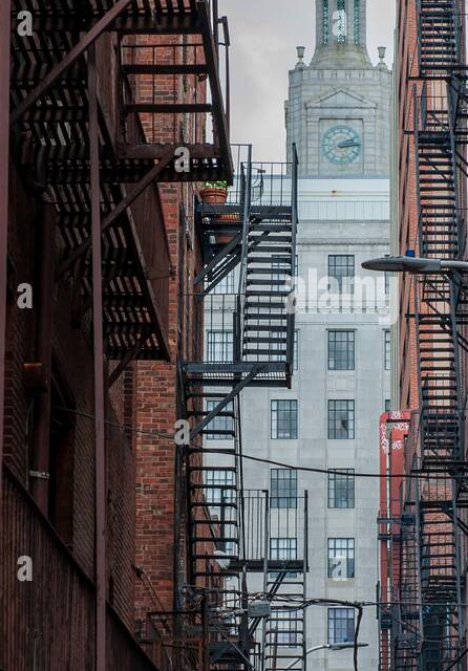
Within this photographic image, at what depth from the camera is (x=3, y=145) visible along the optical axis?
1059cm

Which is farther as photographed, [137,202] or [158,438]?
[158,438]

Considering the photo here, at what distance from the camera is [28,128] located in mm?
15868

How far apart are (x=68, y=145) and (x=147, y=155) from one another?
114 centimetres

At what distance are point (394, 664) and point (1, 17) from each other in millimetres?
48806

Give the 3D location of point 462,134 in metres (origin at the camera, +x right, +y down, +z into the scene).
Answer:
(4.24, -3.73, 38.41)

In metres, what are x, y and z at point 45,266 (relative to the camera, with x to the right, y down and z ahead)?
(-1.51, -0.55, 16.78)

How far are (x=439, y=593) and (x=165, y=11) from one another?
120ft

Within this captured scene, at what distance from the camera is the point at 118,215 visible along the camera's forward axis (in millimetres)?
17187

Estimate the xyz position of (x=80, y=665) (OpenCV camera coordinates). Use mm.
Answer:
(-999, 2148, 13567)

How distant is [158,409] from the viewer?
1190 inches

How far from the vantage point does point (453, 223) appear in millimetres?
42274

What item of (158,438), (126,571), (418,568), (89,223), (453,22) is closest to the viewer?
(89,223)

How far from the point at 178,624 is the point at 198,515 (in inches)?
364

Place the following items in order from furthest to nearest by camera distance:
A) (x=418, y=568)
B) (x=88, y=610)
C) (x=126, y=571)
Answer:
(x=418, y=568) > (x=126, y=571) > (x=88, y=610)

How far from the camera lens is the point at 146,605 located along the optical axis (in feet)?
96.8

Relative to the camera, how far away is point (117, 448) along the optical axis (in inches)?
918

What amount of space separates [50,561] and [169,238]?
19855 millimetres

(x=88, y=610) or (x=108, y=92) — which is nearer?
(x=88, y=610)

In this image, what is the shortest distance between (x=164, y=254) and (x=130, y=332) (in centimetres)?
164

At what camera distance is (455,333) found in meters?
37.6

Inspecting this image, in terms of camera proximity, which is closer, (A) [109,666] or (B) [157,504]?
(A) [109,666]

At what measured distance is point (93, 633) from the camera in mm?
14058
